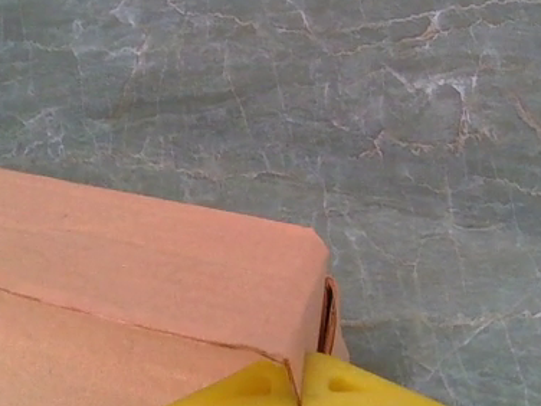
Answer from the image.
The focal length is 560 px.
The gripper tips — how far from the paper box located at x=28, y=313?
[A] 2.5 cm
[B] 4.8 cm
[B] 4.8 cm
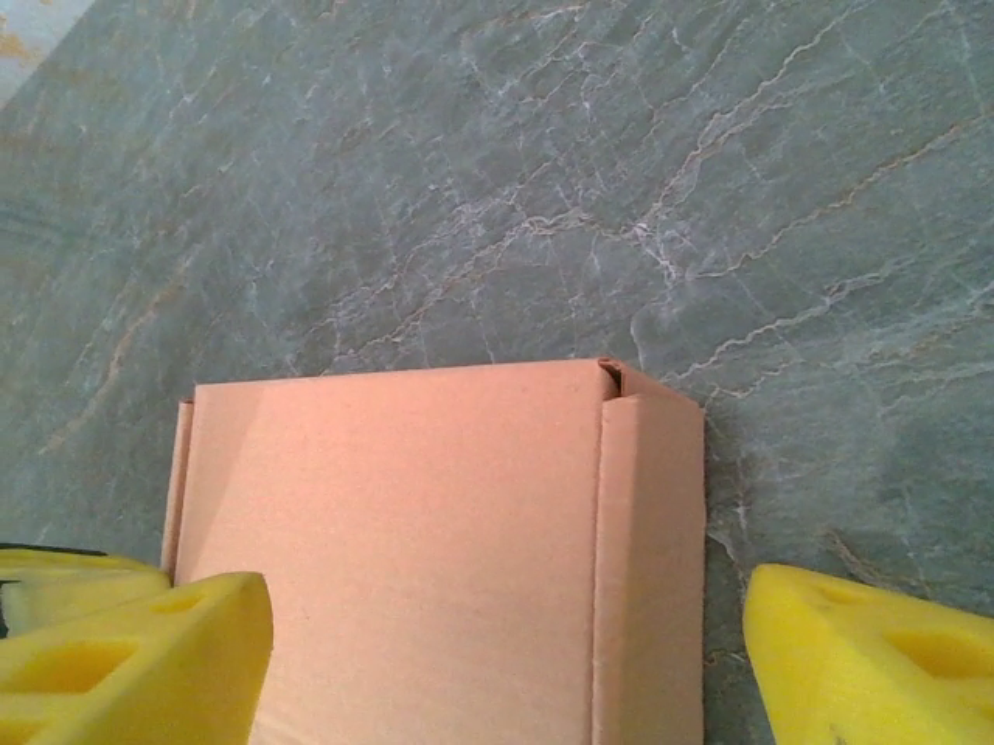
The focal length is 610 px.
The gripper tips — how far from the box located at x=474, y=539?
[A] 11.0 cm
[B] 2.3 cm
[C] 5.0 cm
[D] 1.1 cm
[B] 2.3 cm
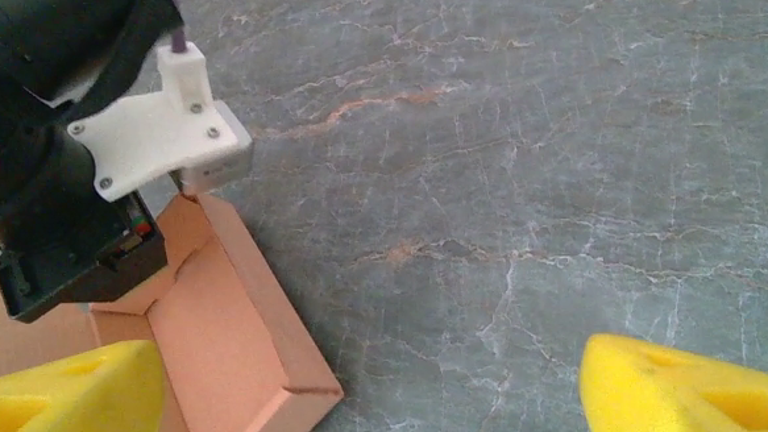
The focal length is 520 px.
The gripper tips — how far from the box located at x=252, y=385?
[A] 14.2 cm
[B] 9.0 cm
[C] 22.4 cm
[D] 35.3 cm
[C] 22.4 cm
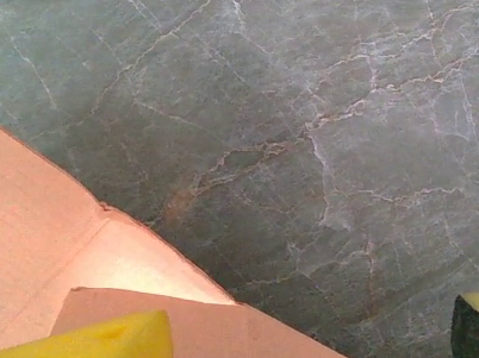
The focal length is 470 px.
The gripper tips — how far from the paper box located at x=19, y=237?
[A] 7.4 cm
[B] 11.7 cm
[A] 7.4 cm
